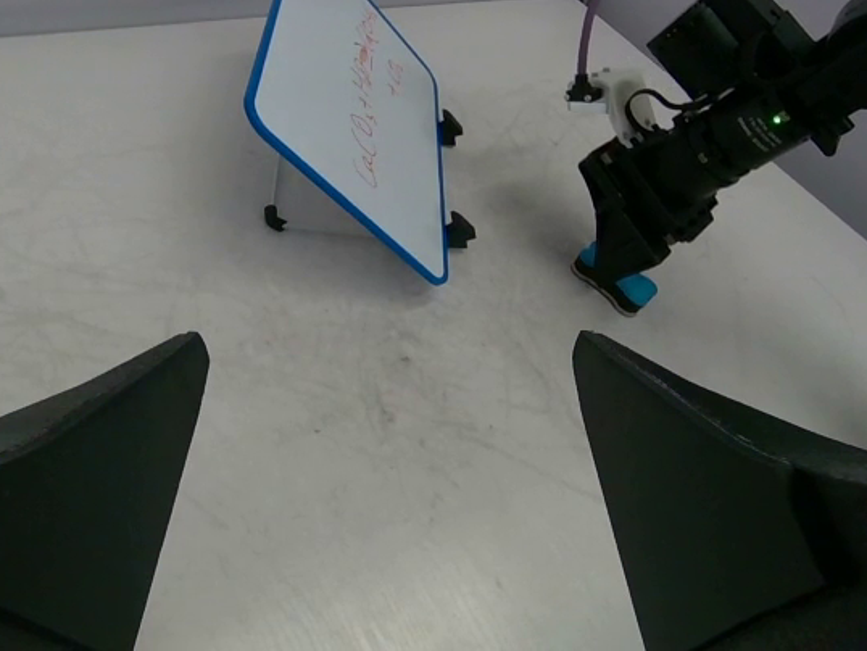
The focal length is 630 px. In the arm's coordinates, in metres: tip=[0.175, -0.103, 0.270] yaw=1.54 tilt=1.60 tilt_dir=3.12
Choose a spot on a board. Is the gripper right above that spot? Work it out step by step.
Board: at (339, 95)
Spot straight below the gripper: (290, 612)
Error right in the picture ≈ -0.008 m, after correcting for the viewing angle (in raw pixels, the point is right of the landing spot)
Error up in the picture ≈ 0.335 m
Picture right, in the arm's axes = (cos(yaw), sin(yaw)) = (cos(1.54), sin(1.54)) = (0.031, 1.000)
Picture up, in the arm's axes = (-sin(yaw), cos(yaw)) = (-1.000, 0.031)
Move = error right × picture right + error up × picture up = -0.008 × (0.031, 1.000) + 0.335 × (-1.000, 0.031) = (-0.335, 0.002) m
Goal = tip + move = (0.175, -0.103) + (-0.335, 0.002) = (-0.160, -0.101) m
Distance to move = √((-0.335)² + 0.002²) = 0.335 m
Lined up (within 0.02 m)? 0.335 ≥ 0.02, so no
